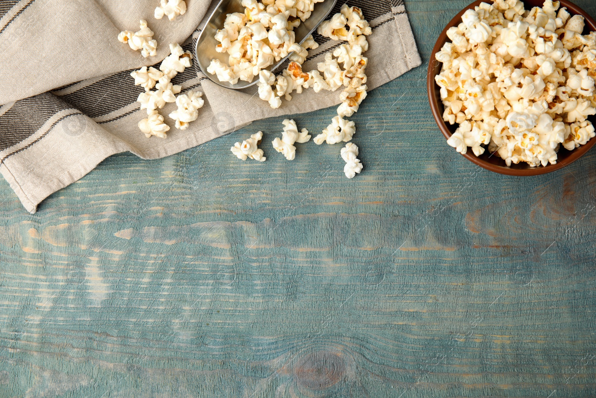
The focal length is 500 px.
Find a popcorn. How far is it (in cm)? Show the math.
Position in the image: (290, 139)
Edges: (284, 155), (295, 123)
Span in pixels = √((295 − 284)² + (155 − 123)²) = 34 px
True span ≈ 3.3 cm
Depth = focal length × true span ÷ span in pixels = 500 × 3.3 ÷ 34 = 48.5 cm
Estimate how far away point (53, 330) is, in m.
0.494
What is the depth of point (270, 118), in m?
0.490
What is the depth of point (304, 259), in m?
0.487
